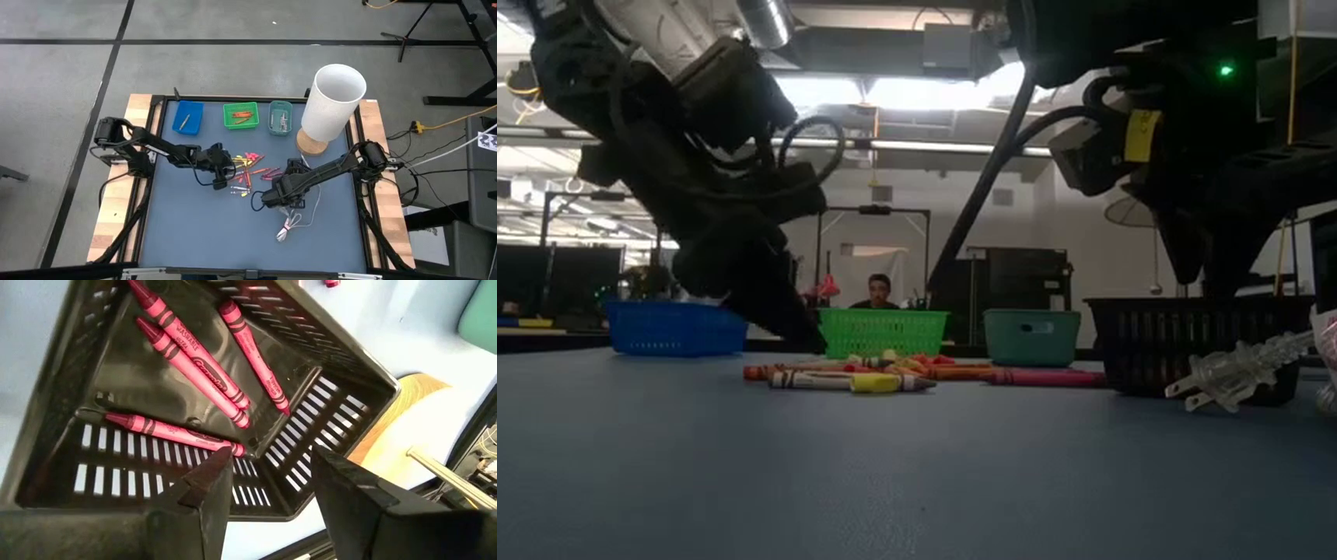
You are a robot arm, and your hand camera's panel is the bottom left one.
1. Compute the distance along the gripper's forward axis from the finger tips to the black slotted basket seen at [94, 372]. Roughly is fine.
24 mm
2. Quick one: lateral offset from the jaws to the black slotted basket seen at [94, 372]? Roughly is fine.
left 84 mm
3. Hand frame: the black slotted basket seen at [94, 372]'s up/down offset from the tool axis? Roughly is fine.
up 34 mm
